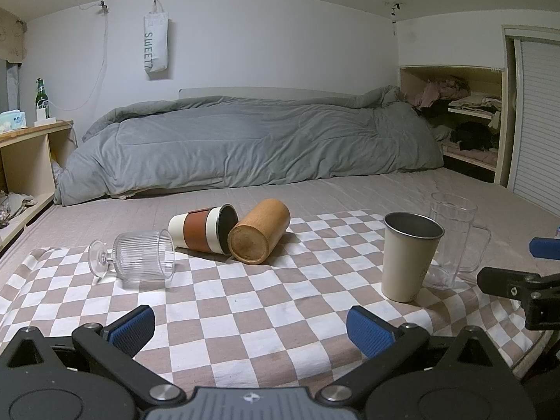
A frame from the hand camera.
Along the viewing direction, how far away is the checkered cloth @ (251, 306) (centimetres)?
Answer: 35.5 cm
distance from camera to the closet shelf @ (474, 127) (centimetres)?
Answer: 125.5 cm
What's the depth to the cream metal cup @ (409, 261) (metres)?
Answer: 0.313 m
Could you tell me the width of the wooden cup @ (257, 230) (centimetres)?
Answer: 6.7 cm
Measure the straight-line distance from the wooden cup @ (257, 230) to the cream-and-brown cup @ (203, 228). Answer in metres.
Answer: 0.086 m
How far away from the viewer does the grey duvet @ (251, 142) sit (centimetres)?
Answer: 111.8 cm
